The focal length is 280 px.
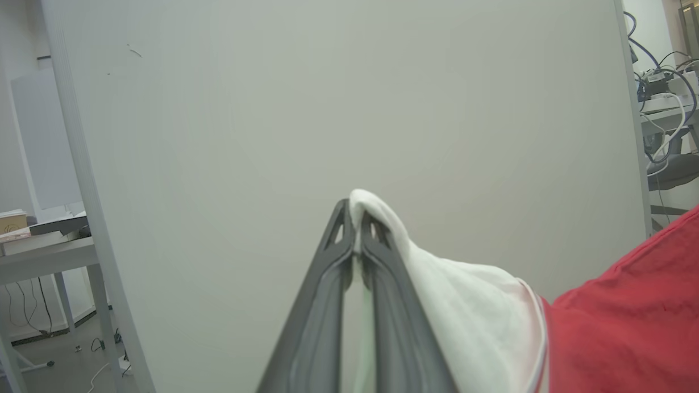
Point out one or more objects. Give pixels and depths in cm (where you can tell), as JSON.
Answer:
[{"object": "desk", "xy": [33, 255]}, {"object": "pale flat panel", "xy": [322, 107], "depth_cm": 45.0}]

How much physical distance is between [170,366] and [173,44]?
0.54 m

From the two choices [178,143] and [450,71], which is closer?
[178,143]

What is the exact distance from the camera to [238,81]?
1.387 ft

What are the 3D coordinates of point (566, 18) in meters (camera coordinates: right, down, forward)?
(0.421, -0.345, 0.511)

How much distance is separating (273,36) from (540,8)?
496mm

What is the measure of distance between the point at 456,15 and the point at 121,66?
55.1 cm

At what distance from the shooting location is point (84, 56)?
0.38m

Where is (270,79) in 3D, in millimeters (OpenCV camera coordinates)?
(-124, -187, 430)

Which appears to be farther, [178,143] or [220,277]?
[220,277]

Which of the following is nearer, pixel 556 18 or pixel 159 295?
pixel 159 295

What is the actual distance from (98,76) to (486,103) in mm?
640

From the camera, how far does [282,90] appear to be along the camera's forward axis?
0.43 metres

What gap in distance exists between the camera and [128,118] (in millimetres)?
403

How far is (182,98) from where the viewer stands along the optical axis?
0.41 m

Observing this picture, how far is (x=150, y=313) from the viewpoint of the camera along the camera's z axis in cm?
44.9

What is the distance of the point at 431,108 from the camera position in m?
0.49

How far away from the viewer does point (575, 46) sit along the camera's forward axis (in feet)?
1.72
